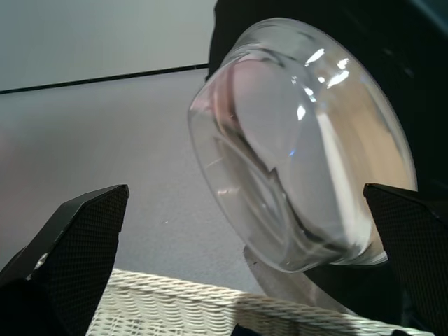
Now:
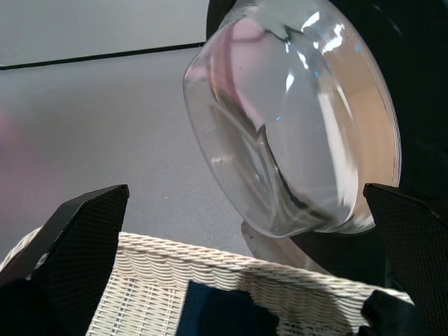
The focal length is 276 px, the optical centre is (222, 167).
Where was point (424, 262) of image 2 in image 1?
on the gripper
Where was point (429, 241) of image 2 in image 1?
on the gripper
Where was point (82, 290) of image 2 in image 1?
on the gripper
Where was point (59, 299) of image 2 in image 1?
on the gripper
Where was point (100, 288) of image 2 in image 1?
on the gripper
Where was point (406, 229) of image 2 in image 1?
on the gripper
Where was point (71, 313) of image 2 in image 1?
on the gripper
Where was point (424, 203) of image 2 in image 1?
on the gripper
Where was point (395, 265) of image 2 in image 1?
on the gripper
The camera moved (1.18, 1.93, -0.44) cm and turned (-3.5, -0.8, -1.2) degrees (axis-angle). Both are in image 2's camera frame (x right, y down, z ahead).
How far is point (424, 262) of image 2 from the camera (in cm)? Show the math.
In image 1: it moves with the camera, so can't triangulate
Estimated depth ≈ 7.5 cm
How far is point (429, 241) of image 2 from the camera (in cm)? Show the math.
In image 1: it moves with the camera, so can't triangulate
Estimated depth ≈ 7.3 cm
